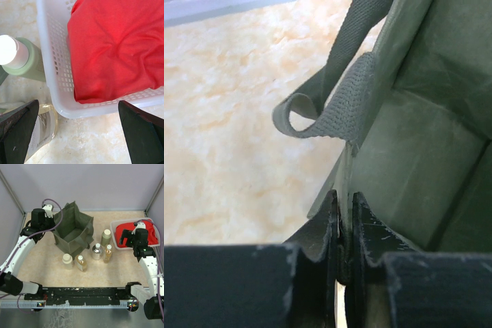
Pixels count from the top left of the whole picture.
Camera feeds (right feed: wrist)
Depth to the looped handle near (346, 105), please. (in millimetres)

The camera is 126 mm from the looped handle near (346, 105).

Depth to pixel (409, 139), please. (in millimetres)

The camera is 329 mm from pixel (409, 139).

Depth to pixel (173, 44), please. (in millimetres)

The camera is 453 mm from pixel (173, 44).

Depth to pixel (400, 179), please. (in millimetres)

The camera is 331 mm from pixel (400, 179).

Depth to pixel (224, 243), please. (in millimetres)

The camera is 395 mm from pixel (224, 243).

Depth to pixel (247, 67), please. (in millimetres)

The camera is 438 mm from pixel (247, 67).

